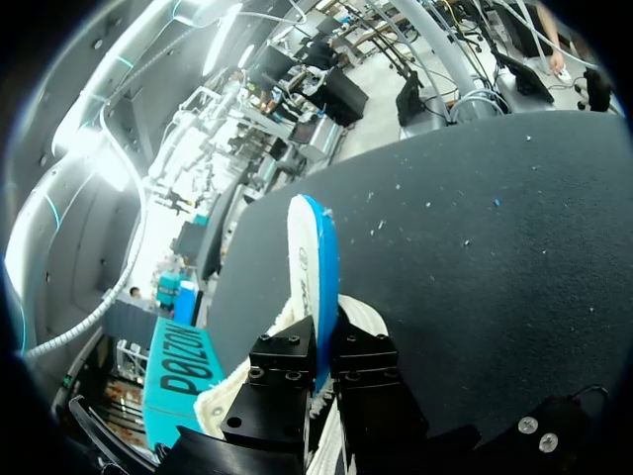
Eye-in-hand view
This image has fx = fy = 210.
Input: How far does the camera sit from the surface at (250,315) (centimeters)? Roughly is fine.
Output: 27 cm
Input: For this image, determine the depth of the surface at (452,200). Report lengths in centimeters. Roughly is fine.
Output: 12 cm
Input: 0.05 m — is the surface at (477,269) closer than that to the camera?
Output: No
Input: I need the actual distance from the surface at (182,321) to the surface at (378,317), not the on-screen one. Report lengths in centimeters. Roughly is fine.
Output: 135 cm
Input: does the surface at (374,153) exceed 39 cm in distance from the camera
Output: No
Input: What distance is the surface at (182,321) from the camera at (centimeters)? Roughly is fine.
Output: 102 cm
